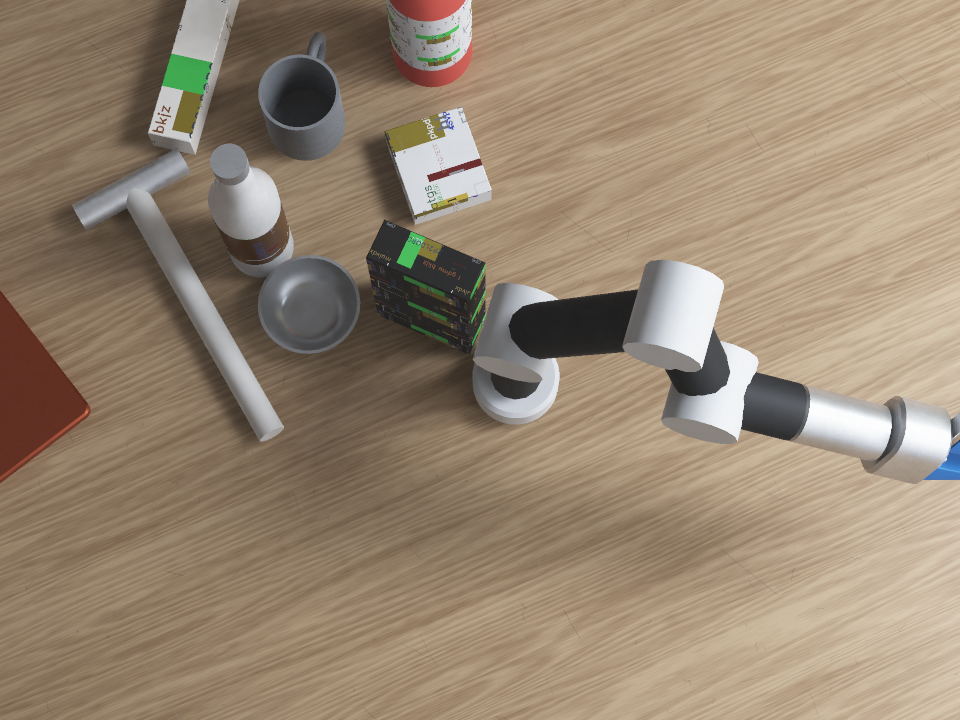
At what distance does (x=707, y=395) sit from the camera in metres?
1.410

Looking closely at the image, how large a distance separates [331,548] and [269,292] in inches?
9.45

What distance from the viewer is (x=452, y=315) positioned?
1.625m

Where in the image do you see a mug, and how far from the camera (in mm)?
[303, 104], 1789 mm

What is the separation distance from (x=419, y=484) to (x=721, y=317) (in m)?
0.317

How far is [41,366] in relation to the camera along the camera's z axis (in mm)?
1720

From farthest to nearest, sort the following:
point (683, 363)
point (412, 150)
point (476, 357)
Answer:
point (412, 150) > point (476, 357) > point (683, 363)

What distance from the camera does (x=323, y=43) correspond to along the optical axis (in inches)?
69.35

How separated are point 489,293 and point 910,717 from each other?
0.531 m

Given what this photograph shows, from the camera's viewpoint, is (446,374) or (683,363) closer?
(683,363)

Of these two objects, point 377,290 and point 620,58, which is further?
point 620,58

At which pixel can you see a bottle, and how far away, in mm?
(248, 213), 1600 mm

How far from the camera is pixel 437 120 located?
175.7cm

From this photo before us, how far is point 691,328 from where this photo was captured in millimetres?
1351

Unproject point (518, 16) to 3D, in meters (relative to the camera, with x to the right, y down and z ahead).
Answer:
(0.037, -0.328, 1.814)

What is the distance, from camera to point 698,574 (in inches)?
66.33

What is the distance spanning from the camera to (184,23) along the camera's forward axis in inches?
69.92

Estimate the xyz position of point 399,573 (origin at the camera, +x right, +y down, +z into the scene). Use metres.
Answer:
(-0.071, 0.190, 1.686)

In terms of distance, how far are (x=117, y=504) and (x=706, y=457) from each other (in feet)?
1.741
